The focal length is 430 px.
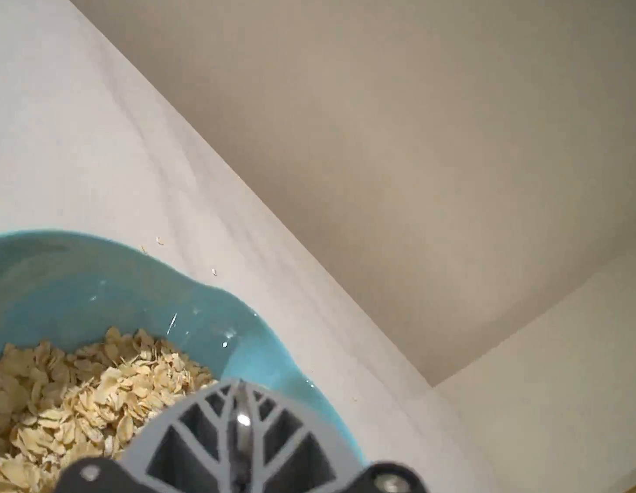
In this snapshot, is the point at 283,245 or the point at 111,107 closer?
the point at 111,107

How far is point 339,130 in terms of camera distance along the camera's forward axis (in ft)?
3.241

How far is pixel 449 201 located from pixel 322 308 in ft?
2.018

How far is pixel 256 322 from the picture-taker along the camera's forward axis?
9.30 inches

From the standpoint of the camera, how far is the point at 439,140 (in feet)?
3.447

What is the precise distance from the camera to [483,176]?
112.2 cm

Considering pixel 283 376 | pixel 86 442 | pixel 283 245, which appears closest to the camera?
pixel 86 442

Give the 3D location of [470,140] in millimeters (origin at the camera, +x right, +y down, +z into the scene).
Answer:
(372, -255, 1067)

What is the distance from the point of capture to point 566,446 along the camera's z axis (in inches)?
43.34

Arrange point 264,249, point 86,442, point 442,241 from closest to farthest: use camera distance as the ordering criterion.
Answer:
point 86,442 → point 264,249 → point 442,241

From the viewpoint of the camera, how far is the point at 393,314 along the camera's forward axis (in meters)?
1.280

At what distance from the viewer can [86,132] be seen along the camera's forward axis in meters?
0.345

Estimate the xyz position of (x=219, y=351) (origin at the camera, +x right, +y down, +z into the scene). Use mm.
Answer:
(-53, 58, 227)

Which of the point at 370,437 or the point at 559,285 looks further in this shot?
the point at 559,285

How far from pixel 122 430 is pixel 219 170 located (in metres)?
0.623

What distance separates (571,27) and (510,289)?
73.3 centimetres

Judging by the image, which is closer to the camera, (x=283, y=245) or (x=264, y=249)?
(x=264, y=249)

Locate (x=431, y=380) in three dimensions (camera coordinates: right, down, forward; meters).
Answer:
(0.394, 0.454, 1.462)

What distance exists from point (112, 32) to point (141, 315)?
0.835 meters

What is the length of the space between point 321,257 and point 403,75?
474 millimetres

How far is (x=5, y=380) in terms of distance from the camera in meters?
0.113

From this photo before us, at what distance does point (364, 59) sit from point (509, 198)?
0.544 m

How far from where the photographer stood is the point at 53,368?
13.8cm
